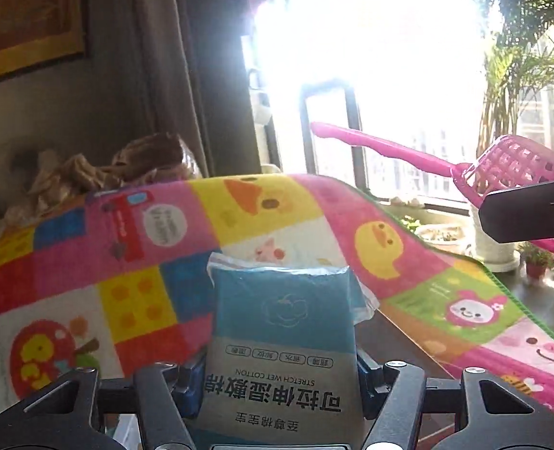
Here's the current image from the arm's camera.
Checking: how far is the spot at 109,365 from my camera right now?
1.4 feet
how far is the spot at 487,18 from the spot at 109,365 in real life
6.3 feet
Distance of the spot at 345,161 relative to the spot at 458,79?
4.6 feet
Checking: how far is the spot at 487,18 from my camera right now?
4.3 feet
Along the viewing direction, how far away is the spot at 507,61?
4.1 feet
